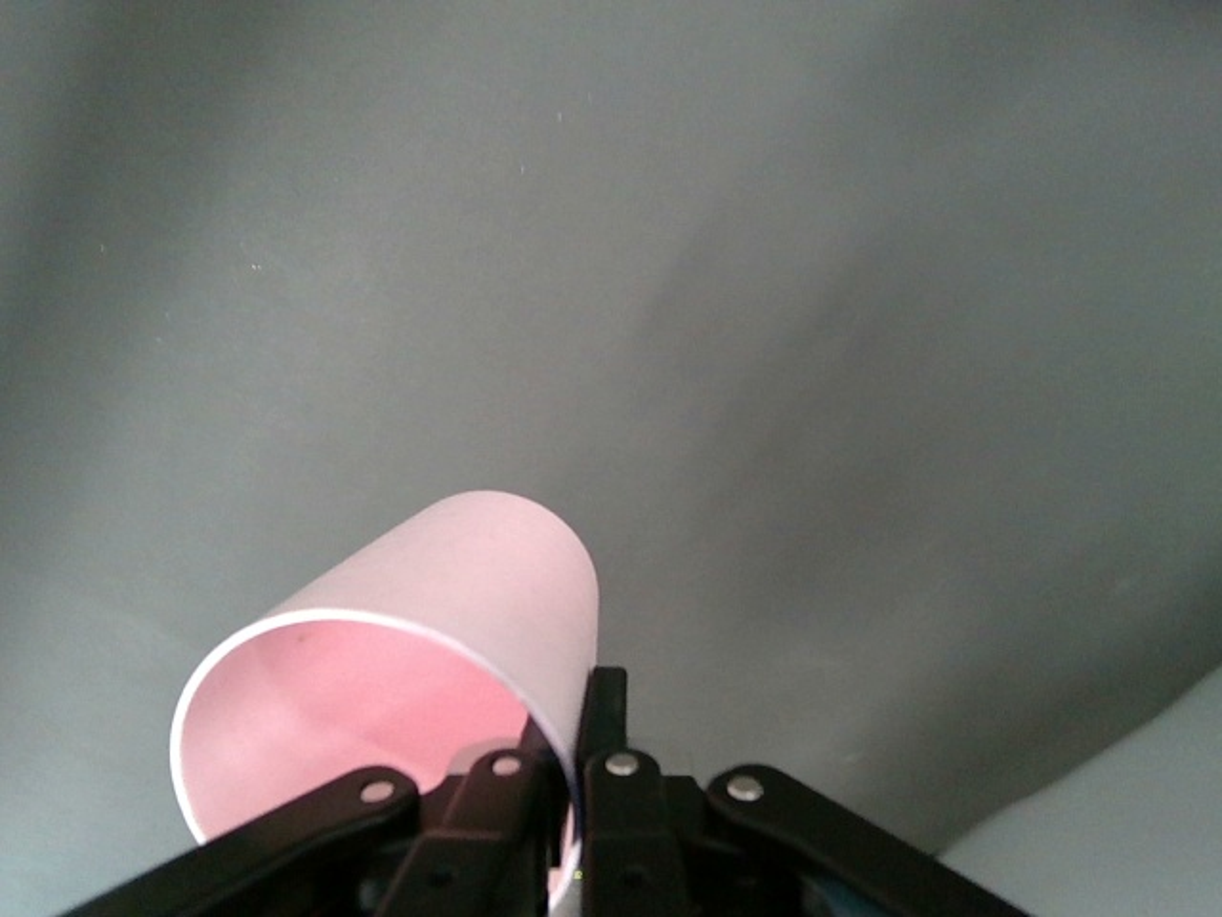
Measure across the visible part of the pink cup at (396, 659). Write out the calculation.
Real size: about 7.7 cm
Endpoints: (188, 684), (594, 636)
Size in pixels = sqrt((594 - 188)^2 + (684 - 636)^2) = 409 px
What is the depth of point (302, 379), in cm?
57.6
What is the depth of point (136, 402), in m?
0.585
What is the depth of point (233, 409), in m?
0.589
